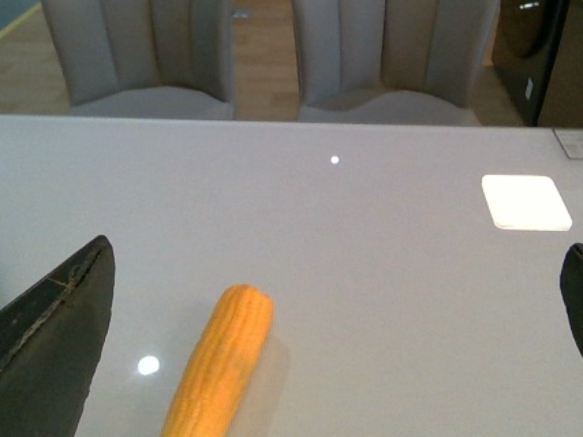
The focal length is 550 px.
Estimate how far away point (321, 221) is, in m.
0.635
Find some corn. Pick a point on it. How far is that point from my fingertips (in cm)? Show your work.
Where the fingertips would meet: at (335, 259), depth ≈ 10.0 cm
Corn: at (224, 359), depth ≈ 41.8 cm
Ahead = object depth - fingertip depth = 41.8 - 10.0 = 31.8 cm
Right of the fingertips ≈ -6.0 cm
Down from the fingertips ≈ 14.9 cm
Total distance = √(ahead² + right² + down²) = √(31.8² + (-6.0)² + 14.9²) = 35.6 cm
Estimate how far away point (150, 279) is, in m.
0.554
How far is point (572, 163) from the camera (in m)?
0.725
